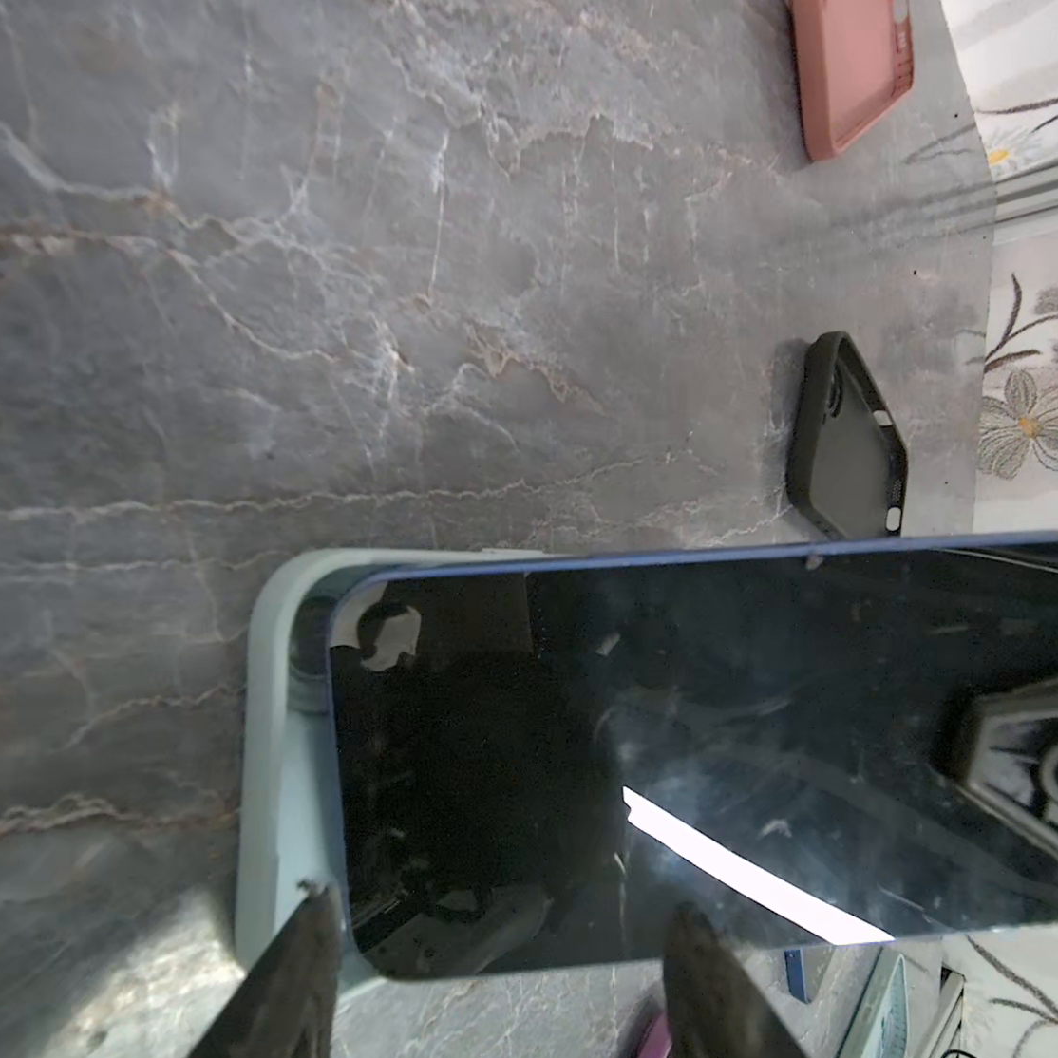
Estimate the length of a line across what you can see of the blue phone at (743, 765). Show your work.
Physical size ≈ 7.0 cm
Edge pixels: (728, 550), (756, 945)
Size in the image = √((756 − 728)² + (945 − 550)²) = 396 px
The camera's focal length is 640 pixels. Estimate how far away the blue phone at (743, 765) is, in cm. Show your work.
Distance from the camera = focal length × physical size ÷ size in the image = 640 × 7.0 ÷ 396 = 11.3 cm
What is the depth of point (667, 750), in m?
0.113
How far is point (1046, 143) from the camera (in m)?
0.594
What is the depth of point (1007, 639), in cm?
11.8
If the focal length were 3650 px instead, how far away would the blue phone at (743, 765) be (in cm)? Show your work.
Distance from the camera = focal length × physical size ÷ size in the image = 3650 × 7.0 ÷ 396 = 64.5 cm
